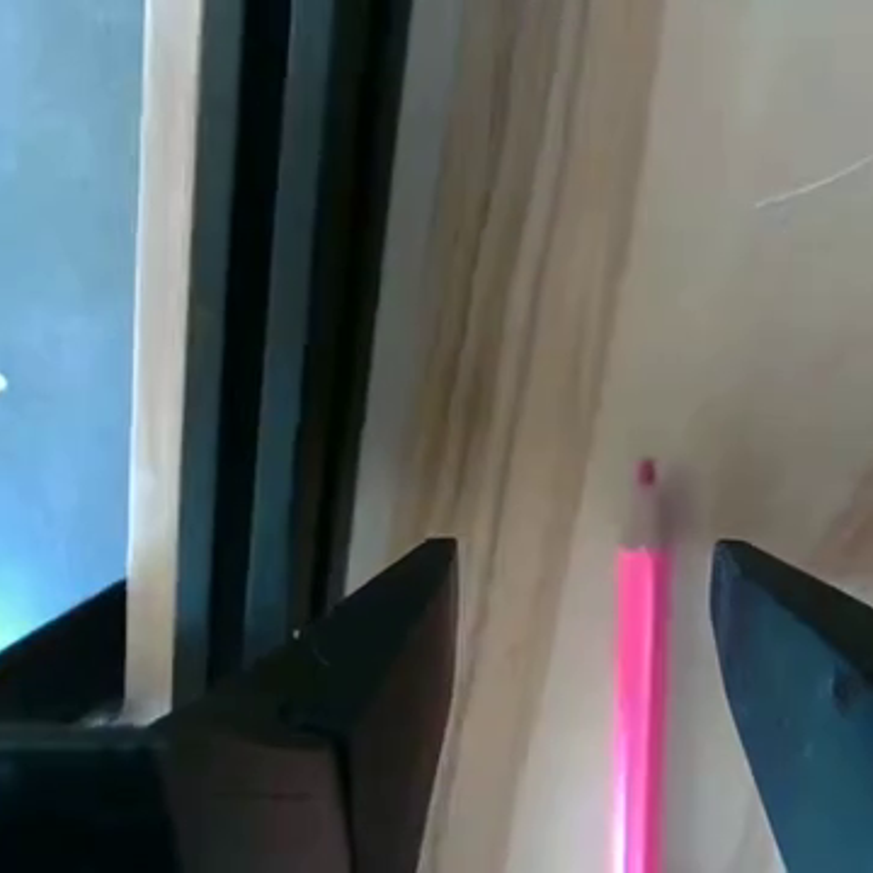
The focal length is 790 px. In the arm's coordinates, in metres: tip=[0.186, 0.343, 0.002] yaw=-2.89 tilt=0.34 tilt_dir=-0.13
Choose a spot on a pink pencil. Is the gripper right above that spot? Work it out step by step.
Pink pencil: pixel (636, 692)
Going straight down, the gripper lands at: (616, 552)
Offset right in the picture ≈ 0.003 m
Offset up in the picture ≈ -0.024 m
Picture right, in the arm's axes = (cos(yaw), sin(yaw)) = (cos(-2.89), sin(-2.89)) = (-0.969, -0.249)
Picture up, in the arm's axes = (-sin(yaw), cos(yaw)) = (0.249, -0.969)
Move = offset right × picture right + offset up × picture up = 0.003 × (-0.969, -0.249) + (-0.024) × (0.249, -0.969) = (-0.009, 0.023) m
Target = tip + move = (0.186, 0.343) + (-0.009, 0.023) = (0.177, 0.366) m
Length of the move = √((-0.009)² + 0.023²) = 0.025 m
Lined up (within 0.02 m)? 0.025 ≥ 0.02, so no
